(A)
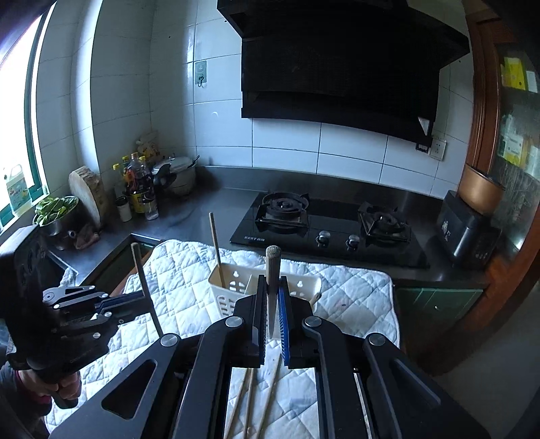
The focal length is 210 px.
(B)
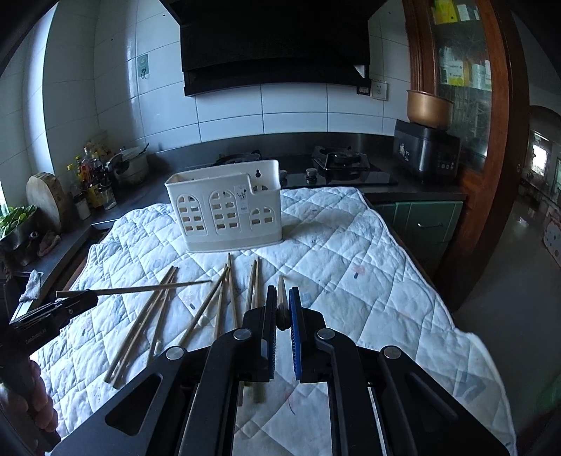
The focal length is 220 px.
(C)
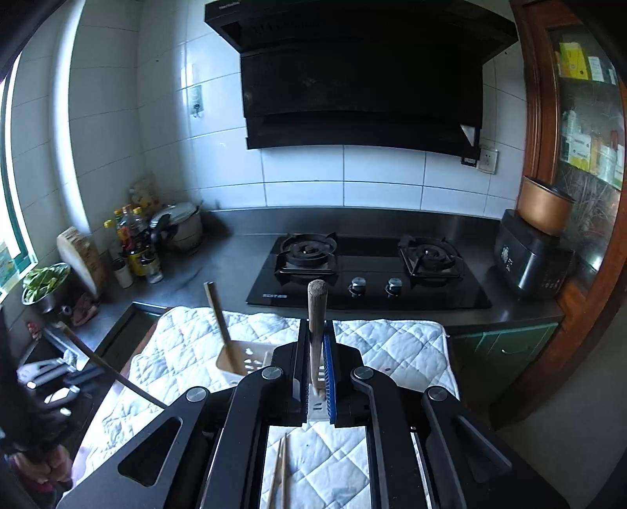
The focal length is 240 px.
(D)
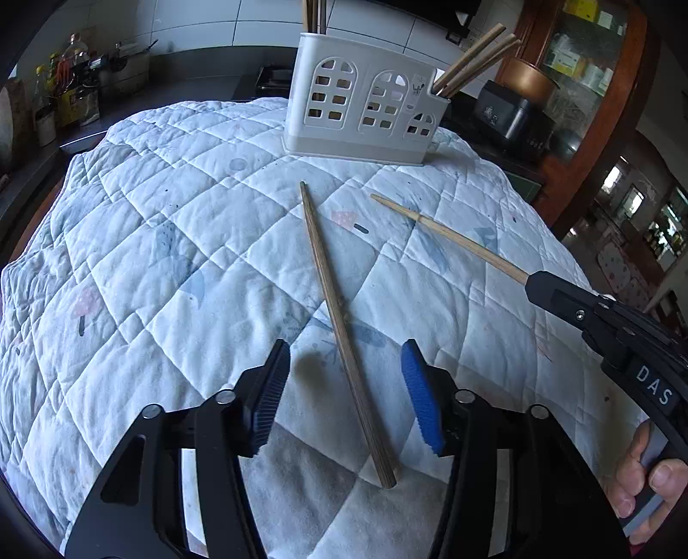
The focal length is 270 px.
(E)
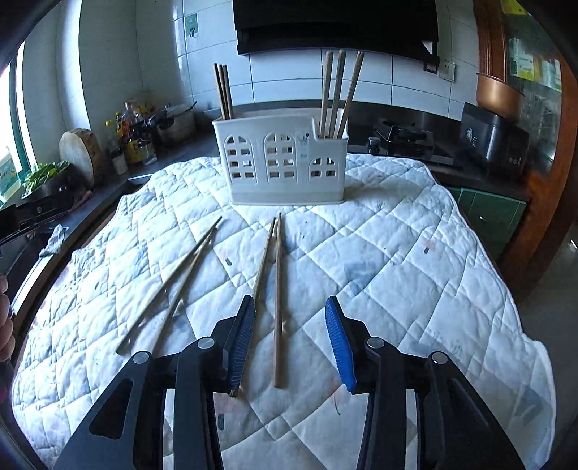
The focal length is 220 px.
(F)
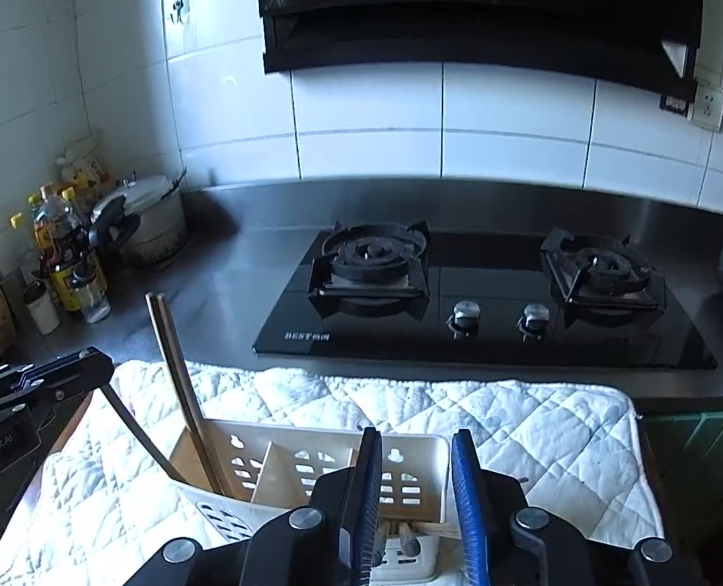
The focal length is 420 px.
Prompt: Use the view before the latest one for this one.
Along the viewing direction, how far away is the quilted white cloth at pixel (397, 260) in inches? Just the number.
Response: 9.7

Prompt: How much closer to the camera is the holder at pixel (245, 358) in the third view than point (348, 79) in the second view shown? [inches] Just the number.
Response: 16.8

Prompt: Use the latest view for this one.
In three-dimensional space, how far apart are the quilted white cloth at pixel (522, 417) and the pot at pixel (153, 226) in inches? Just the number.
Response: 33.6

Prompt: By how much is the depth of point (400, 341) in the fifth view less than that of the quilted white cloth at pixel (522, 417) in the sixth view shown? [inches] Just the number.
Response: 10.1

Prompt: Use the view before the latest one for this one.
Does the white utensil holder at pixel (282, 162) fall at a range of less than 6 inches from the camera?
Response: nope

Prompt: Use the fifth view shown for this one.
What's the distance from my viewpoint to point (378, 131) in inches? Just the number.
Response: 30.0

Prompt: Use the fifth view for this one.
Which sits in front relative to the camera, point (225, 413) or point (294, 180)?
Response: point (225, 413)

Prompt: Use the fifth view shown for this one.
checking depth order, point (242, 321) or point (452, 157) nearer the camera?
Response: point (242, 321)

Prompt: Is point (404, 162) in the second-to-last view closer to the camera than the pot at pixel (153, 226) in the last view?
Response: yep

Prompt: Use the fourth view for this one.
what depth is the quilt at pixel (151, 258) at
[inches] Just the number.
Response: 5.8

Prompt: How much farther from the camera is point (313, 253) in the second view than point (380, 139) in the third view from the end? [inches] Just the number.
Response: 3.5

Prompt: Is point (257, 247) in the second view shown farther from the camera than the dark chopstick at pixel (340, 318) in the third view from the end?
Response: yep

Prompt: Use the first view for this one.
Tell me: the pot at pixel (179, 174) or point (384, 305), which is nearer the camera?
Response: point (384, 305)

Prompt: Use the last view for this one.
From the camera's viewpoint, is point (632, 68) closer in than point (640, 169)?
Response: yep

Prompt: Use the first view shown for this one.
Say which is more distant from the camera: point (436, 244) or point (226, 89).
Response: point (226, 89)

